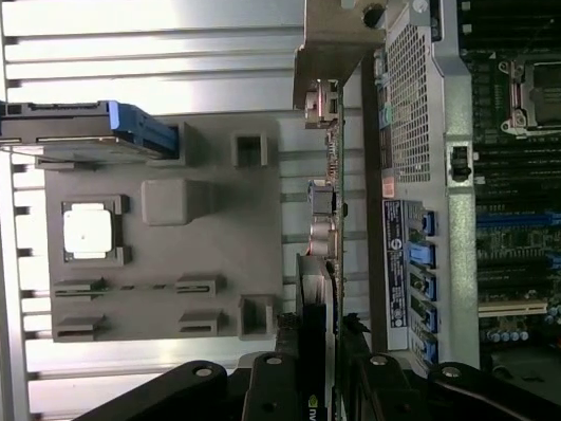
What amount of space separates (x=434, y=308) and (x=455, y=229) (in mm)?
56

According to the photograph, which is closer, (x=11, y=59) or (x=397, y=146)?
(x=397, y=146)

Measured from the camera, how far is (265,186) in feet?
1.30

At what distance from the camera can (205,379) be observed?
0.329ft

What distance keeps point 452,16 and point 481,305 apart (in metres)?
0.26

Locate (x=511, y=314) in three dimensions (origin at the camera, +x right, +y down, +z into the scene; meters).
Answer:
(0.218, 0.098, 0.382)

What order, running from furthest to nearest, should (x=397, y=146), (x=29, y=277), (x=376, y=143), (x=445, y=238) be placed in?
(x=29, y=277) → (x=376, y=143) → (x=397, y=146) → (x=445, y=238)

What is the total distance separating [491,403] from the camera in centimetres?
8.9

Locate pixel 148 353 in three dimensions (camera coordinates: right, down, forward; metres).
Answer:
(-0.127, 0.138, 0.410)

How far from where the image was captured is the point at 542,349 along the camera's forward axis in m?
0.37

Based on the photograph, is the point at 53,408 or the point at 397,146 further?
the point at 53,408

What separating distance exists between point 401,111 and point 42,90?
33.5cm

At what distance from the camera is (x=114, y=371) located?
0.41 m

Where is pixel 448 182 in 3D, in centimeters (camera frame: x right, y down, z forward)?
(9.5, -1.6, 23.1)

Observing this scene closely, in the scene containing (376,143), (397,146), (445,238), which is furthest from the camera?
(376,143)

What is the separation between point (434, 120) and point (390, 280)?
188mm

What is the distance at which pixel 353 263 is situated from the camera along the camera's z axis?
0.40m

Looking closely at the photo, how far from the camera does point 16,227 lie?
16.06 inches

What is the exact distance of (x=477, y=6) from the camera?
36.4cm

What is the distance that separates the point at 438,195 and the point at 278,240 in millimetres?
187

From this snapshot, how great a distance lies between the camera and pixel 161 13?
0.40 meters

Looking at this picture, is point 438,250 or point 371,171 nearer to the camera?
point 438,250

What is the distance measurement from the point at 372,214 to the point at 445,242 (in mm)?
148
